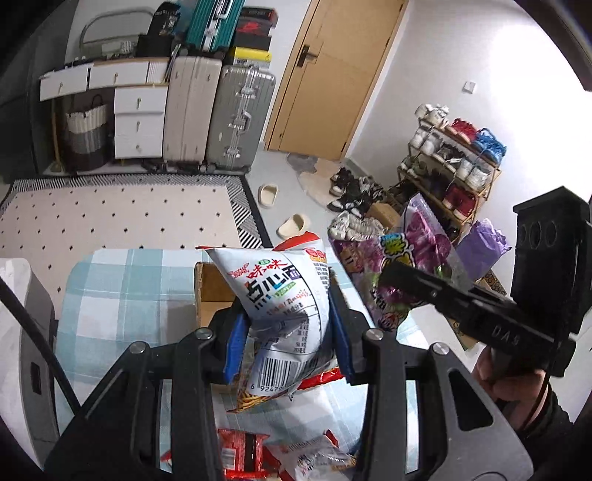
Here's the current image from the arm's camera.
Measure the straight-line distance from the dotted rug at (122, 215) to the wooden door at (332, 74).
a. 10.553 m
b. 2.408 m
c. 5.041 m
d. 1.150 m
b

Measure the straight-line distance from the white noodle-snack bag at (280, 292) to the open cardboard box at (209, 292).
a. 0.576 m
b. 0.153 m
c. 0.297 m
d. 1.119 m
c

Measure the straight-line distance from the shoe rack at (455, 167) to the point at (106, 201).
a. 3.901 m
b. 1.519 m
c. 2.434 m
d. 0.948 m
c

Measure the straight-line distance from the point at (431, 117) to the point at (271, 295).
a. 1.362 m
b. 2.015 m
b

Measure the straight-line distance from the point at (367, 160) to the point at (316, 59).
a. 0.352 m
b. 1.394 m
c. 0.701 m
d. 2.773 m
b

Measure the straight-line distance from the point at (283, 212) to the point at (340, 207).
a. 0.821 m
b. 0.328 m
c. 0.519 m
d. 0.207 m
c

